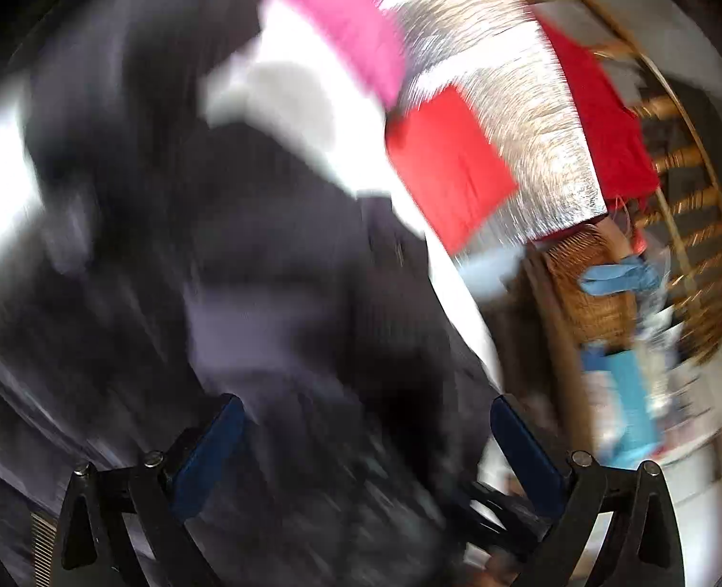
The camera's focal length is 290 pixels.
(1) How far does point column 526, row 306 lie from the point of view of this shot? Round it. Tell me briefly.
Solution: Relative to the camera, point column 526, row 306 sits at a depth of 109 cm.
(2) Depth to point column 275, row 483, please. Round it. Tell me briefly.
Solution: Point column 275, row 483 lies at roughly 13 cm from the camera.
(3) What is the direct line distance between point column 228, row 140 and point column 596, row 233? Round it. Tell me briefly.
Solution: Straight-line distance, point column 228, row 140 to point column 596, row 233: 100 cm.
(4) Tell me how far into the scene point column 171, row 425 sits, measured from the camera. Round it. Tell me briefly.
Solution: The distance from the camera to point column 171, row 425 is 10 cm.
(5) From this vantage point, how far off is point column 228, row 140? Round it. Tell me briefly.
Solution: Seen from the camera, point column 228, row 140 lies at a depth of 17 cm.
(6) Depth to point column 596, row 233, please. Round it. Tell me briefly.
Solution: In this image, the depth of point column 596, row 233 is roughly 70 cm.
